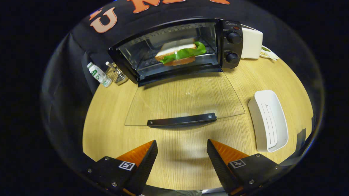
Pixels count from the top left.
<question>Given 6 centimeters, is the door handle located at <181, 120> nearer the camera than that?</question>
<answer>no</answer>
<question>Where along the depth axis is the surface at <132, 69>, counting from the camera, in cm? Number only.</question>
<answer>25.8</answer>
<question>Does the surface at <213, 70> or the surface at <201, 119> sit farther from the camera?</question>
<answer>surface at <213, 70></answer>
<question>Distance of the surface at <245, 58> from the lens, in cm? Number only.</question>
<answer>28.7</answer>
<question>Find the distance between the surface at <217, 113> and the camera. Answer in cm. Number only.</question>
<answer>19.4</answer>
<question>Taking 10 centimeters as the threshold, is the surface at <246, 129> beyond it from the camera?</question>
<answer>yes</answer>
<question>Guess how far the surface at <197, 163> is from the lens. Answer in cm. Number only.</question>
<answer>13.8</answer>
